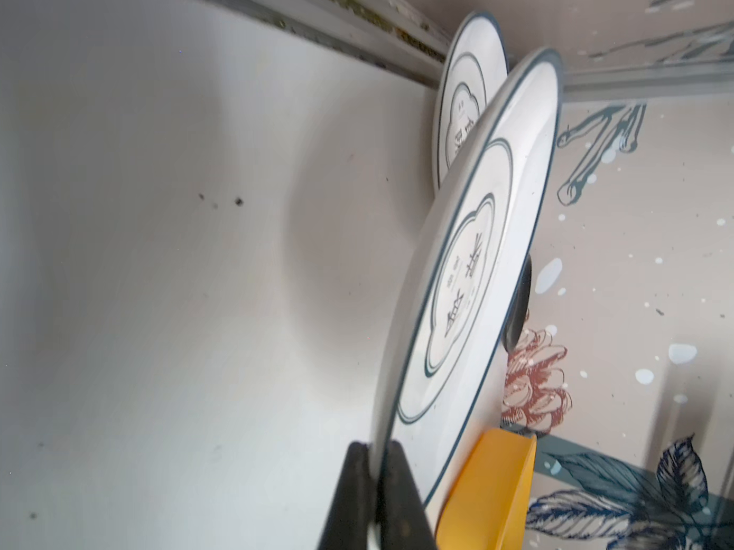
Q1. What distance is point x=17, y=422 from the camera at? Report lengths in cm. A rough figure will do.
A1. Point x=17, y=422 is at a depth of 9 centimeters.

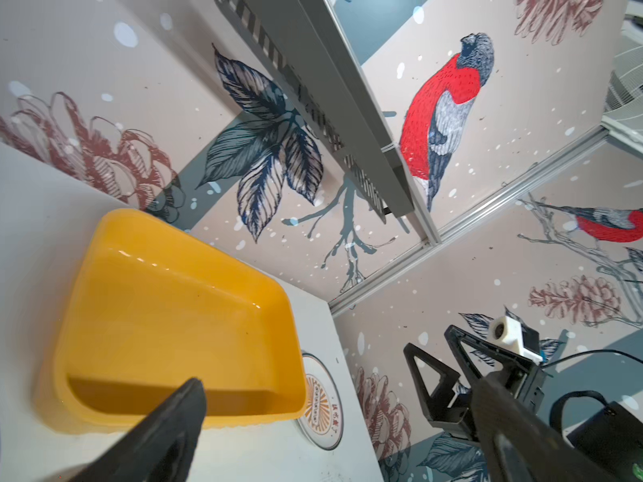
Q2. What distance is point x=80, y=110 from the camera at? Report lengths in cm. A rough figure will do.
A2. Point x=80, y=110 is at a depth of 38 centimeters.

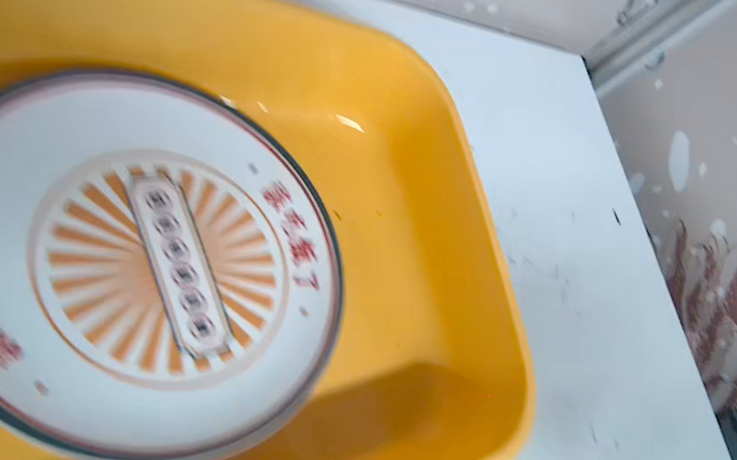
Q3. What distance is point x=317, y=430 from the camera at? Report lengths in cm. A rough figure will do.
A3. Point x=317, y=430 is at a depth of 33 centimeters.

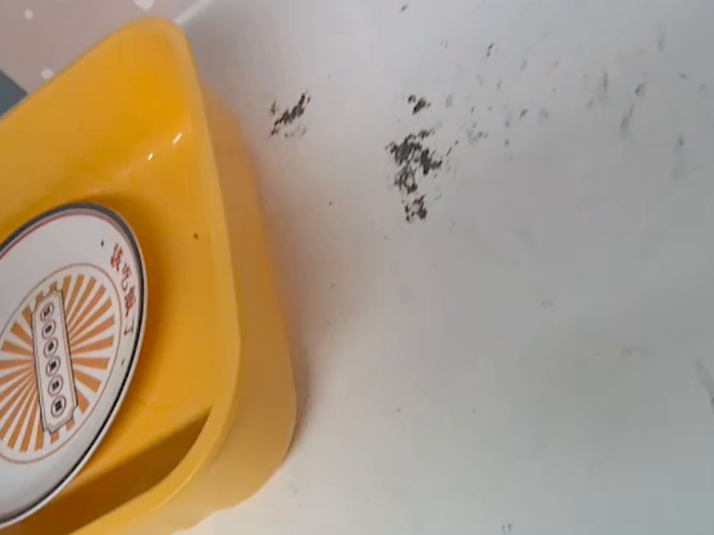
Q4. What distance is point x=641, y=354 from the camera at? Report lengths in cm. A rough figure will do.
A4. Point x=641, y=354 is at a depth of 25 centimeters.

